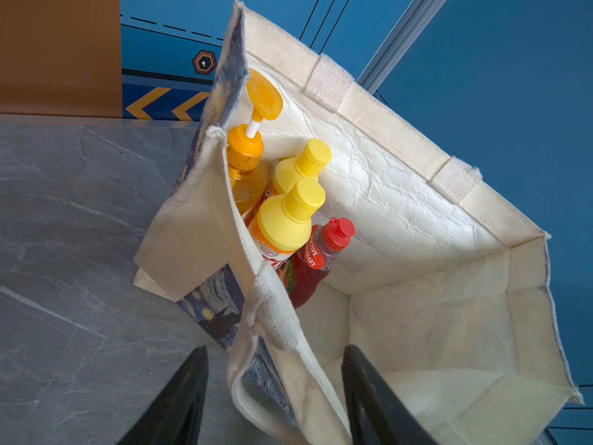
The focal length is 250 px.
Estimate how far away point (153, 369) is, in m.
0.294
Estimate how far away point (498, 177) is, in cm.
52.7
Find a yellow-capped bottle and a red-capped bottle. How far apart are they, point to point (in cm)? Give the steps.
Yellow-capped bottle: at (281, 224), depth ≈ 22.5 cm
Red-capped bottle: at (308, 266), depth ≈ 28.6 cm
Gap in the image plane ≈ 5.6 cm
Depth gap = 28.6 − 22.5 = 6.1 cm
Straight-line distance = √(gap in the image plane² + depth gap²) = √(5.6² + 6.1²) = 8.3 cm
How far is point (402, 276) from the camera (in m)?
0.360
